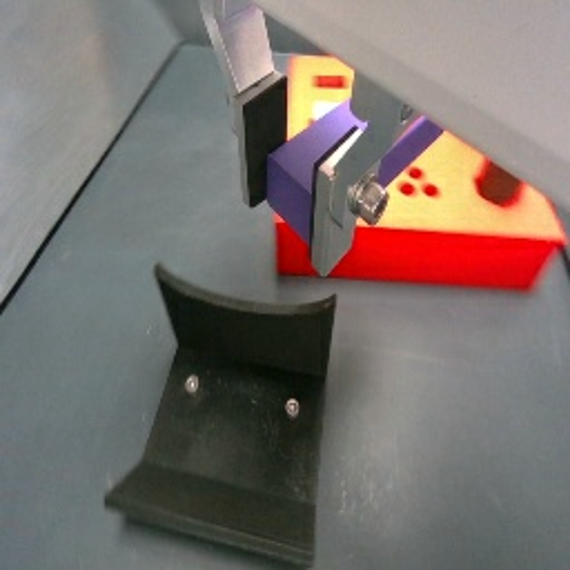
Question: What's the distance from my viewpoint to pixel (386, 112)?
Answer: 102 millimetres

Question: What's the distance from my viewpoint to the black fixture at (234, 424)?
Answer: 247 millimetres

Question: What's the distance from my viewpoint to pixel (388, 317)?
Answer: 297 millimetres

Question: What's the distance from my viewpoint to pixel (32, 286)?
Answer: 322 millimetres

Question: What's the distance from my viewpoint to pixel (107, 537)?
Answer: 219 millimetres

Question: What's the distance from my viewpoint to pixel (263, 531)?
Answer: 191 millimetres

